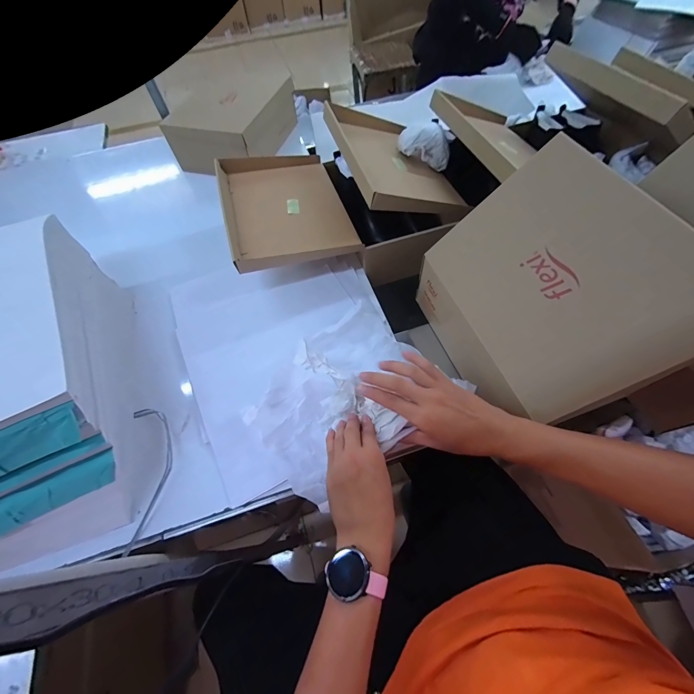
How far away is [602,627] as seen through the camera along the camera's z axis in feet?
1.201

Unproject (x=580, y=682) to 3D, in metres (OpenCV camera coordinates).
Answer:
(0.218, 0.312, 0.295)

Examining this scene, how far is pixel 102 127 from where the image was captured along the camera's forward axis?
1282mm

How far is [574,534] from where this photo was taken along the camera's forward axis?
3.052ft

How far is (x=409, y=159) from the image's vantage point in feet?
2.437

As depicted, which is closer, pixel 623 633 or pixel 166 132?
pixel 623 633

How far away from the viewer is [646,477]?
0.325 m

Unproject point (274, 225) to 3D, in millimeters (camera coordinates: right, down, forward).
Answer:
(-160, -266, 692)

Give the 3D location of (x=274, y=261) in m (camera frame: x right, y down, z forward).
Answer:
(-0.143, -0.169, 0.624)

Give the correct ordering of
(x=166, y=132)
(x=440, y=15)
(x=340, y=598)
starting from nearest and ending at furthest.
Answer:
(x=340, y=598), (x=166, y=132), (x=440, y=15)

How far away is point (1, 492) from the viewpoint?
1.326 ft

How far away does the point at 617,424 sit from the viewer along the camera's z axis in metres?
0.862

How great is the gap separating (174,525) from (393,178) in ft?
2.459

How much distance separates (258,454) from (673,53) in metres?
1.930

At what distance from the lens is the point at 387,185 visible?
2.054 feet

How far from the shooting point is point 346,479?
1.250 ft

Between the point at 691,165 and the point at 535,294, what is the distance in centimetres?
32.6

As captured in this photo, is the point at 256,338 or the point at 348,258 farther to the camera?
the point at 348,258

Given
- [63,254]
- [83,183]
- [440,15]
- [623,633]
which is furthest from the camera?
[440,15]

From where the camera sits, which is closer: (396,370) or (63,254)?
(396,370)

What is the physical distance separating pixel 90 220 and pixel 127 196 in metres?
0.129

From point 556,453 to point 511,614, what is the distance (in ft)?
0.666

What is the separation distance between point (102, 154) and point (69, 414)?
1.204m
